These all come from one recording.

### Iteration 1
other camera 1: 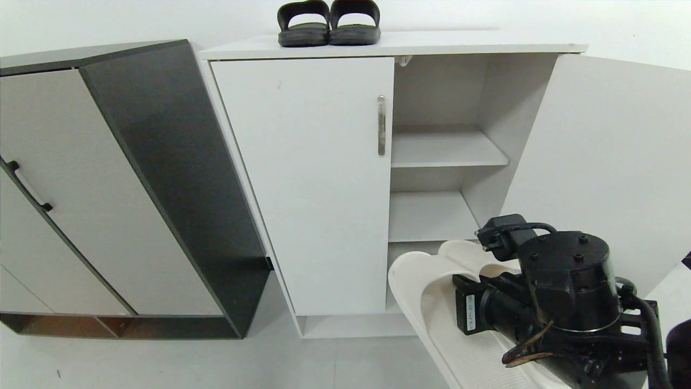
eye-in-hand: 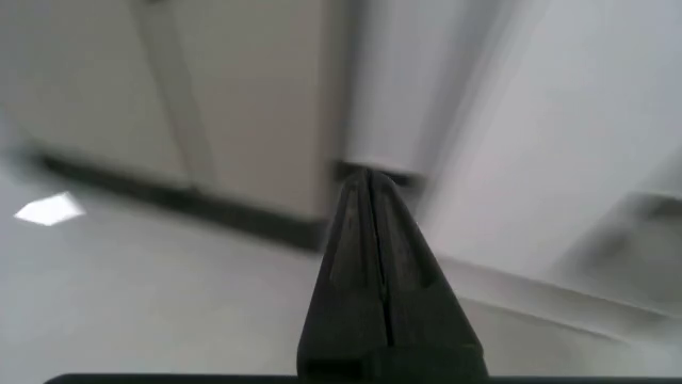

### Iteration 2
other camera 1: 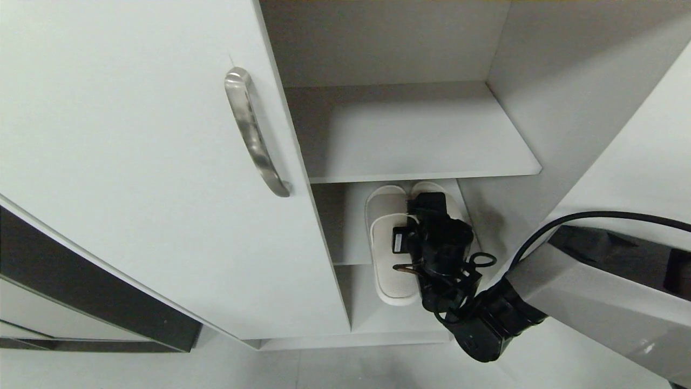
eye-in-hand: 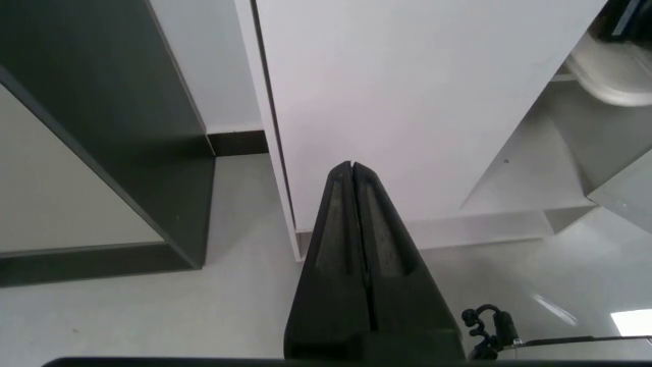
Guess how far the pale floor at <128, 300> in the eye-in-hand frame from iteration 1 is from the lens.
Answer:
Around 0.659 metres
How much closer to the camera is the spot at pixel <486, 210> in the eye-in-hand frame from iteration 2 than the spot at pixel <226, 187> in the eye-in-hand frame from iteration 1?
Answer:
0.149 metres

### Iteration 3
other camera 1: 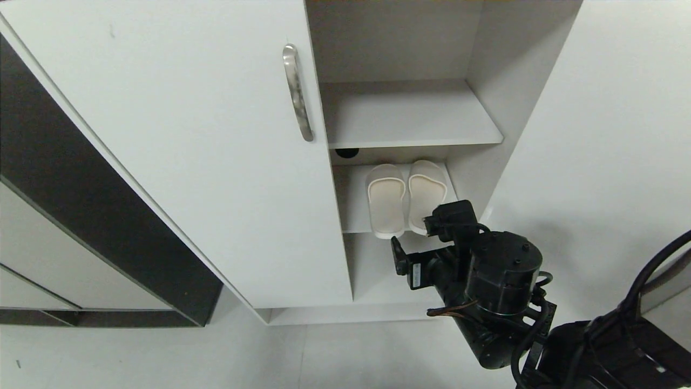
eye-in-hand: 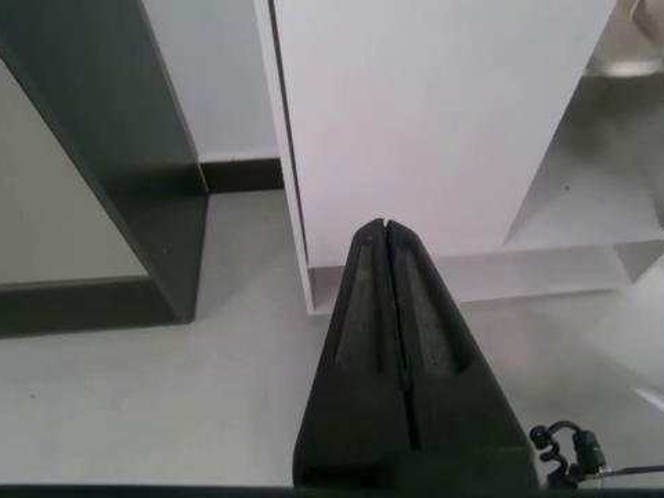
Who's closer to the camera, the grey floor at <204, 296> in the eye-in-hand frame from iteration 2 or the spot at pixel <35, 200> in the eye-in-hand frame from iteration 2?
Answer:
The spot at pixel <35, 200> in the eye-in-hand frame from iteration 2
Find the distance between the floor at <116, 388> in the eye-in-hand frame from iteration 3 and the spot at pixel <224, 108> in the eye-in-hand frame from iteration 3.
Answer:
Around 0.399 metres
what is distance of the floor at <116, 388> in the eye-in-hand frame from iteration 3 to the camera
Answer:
Around 0.579 metres
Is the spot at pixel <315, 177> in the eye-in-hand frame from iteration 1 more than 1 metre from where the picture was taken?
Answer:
No
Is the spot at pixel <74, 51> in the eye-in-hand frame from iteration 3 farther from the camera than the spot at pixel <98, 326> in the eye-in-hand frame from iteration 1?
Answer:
No
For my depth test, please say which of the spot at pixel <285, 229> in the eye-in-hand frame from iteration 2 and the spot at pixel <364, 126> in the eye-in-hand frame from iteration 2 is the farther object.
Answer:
The spot at pixel <285, 229> in the eye-in-hand frame from iteration 2
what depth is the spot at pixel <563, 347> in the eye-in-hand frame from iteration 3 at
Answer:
Around 0.590 metres
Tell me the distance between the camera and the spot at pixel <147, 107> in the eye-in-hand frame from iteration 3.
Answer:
Around 0.526 metres
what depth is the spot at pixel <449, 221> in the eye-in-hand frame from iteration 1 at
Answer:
Around 0.564 metres
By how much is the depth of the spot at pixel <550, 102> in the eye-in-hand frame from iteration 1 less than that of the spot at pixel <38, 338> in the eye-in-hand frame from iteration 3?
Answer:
0.251 metres
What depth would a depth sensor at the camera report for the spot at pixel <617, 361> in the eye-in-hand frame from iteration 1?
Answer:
Around 0.621 metres
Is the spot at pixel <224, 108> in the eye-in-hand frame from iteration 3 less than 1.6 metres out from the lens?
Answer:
Yes
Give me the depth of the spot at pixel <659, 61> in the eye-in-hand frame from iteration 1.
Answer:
Around 0.343 metres
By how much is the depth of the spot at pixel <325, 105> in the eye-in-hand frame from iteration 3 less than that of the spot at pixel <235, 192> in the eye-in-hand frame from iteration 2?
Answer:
0.307 metres
